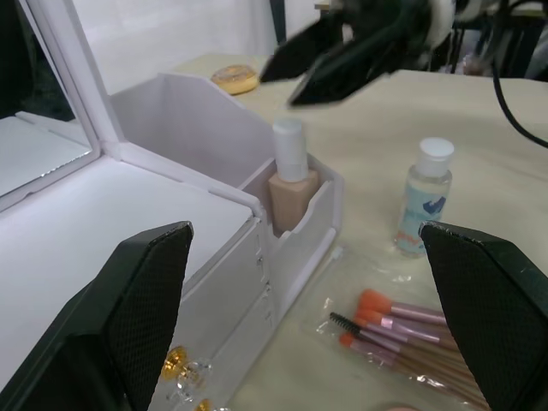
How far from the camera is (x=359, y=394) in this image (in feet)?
0.698

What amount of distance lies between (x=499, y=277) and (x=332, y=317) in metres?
0.199

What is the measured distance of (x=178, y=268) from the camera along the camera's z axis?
88mm

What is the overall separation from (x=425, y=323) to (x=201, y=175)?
0.632ft

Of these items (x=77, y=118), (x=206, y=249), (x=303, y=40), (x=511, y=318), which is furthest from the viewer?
(x=303, y=40)

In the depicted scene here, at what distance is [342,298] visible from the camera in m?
0.269

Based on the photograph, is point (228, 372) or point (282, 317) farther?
point (282, 317)

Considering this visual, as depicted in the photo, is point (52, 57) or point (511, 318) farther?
point (52, 57)

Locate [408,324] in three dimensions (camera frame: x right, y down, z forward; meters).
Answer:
(0.099, 0.089, 0.243)

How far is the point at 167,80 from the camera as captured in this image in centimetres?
31.2

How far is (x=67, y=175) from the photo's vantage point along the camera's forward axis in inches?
8.42

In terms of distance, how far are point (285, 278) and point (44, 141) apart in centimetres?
18.7

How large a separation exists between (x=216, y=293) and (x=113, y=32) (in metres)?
0.810

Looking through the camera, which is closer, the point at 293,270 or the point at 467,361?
the point at 467,361

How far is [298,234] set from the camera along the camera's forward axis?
0.242 m

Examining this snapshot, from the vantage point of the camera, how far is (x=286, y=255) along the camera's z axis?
9.19 inches

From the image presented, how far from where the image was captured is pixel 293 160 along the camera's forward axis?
0.249 meters

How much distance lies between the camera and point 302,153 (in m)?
0.251

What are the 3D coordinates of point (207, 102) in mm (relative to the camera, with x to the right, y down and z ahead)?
(-58, -90, 302)

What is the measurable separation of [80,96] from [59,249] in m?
0.092

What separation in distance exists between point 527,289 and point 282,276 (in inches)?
7.13

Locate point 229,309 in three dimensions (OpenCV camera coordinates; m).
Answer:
(-0.021, 0.053, 0.166)

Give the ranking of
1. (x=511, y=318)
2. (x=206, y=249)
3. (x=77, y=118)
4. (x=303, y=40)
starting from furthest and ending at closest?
(x=303, y=40), (x=77, y=118), (x=206, y=249), (x=511, y=318)
